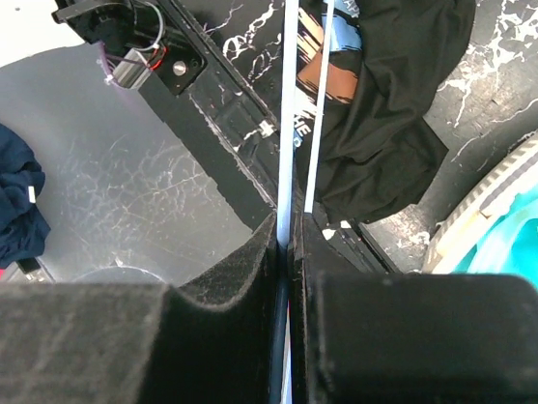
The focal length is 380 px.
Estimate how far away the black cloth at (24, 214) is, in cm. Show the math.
Real size ≈ 19.3 cm
Edge pixels: (24, 142), (24, 257)
Size in the image = 257 − 142 = 115 px
Distance from the camera = focal length × real size ÷ size in the image = 380 × 19.3 ÷ 115 = 63.8 cm
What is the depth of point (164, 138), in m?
0.549
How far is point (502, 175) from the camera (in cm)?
29.0
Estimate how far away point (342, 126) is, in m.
0.413
